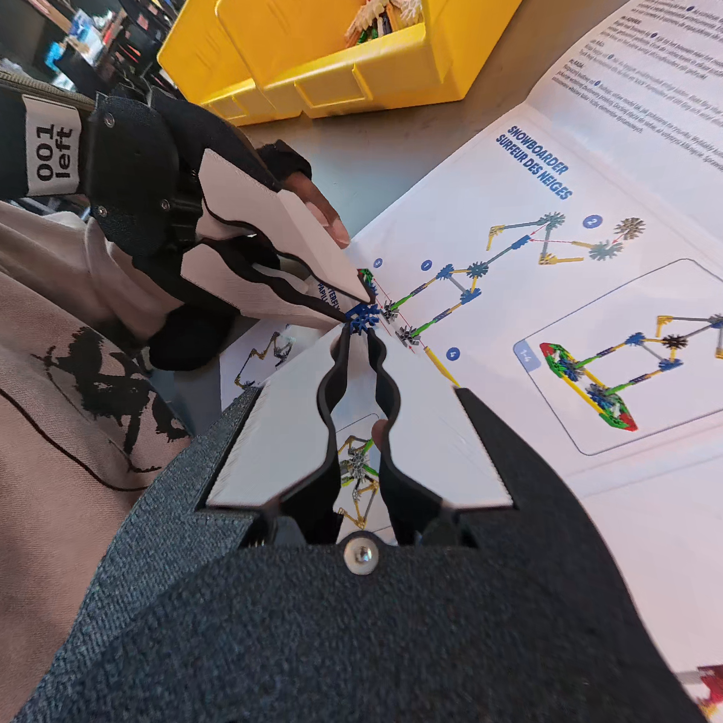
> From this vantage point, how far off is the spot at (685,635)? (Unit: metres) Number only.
0.087
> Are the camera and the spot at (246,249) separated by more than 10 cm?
Yes.
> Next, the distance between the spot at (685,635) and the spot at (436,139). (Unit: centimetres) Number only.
26.0
